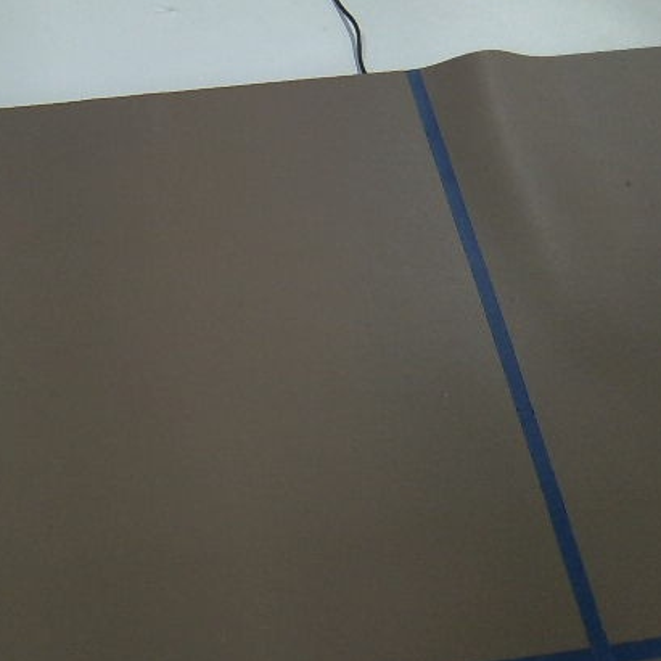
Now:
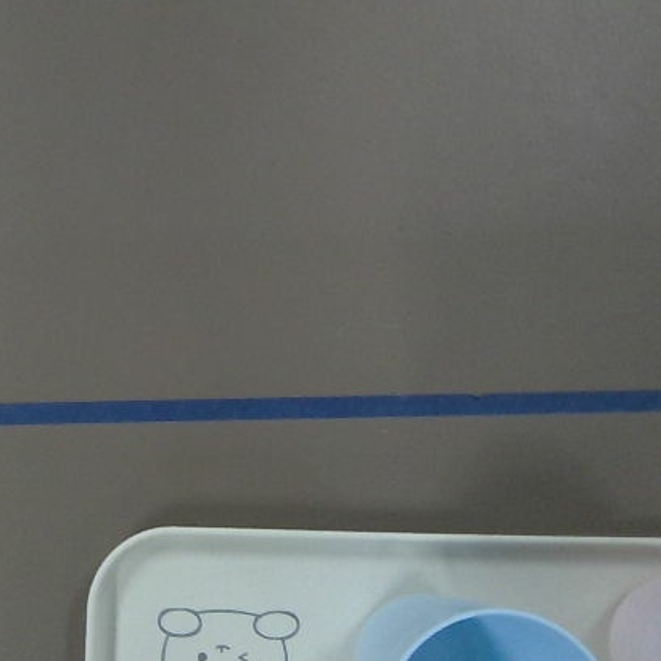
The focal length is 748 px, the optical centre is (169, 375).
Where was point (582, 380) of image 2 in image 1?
[436, 659]
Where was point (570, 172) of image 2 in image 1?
[395, 477]
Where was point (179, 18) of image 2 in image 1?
[68, 382]
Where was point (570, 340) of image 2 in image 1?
[419, 623]
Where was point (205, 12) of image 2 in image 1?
[88, 375]
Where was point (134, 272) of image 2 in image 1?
[41, 602]
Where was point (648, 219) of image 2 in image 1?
[466, 510]
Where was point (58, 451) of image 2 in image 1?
out of view
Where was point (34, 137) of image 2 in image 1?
out of view
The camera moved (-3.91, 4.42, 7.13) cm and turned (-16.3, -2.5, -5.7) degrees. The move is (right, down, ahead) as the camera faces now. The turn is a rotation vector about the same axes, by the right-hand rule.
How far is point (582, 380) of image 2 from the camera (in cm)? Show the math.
In image 1: (436, 659)
Lens distortion: small
Without the rotation = (436, 659) rotated by (16.3, 2.5, 5.7) degrees = (436, 461)
Shift in x = 436 − 582 = -146 px
Pixels from centre = 436 − 169 = 267 px
Depth = (focal length × move right − pixels from centre × move ahead) / shift = (748 × (-3.91) − 267 × 7.13) / (-146) = (-2924.68 − 1903.71) / (-146) = -4828.39 / (-146) = 33.1 cm
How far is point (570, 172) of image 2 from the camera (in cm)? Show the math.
In image 1: (395, 477)
Lens distortion: small
Without the rotation = (395, 477) rotated by (16.3, 2.5, 5.7) degrees = (430, 287)
Shift in x = 430 − 570 = -140 px
Pixels from centre = 430 − 169 = 261 px
Depth = (focal length × move right − pixels from centre × move ahead) / shift = (748 × (-3.91) − 261 × 7.13) / (-140) = (-2924.68 − 1860.93) / (-140) = -4785.61 / (-140) = 34.2 cm
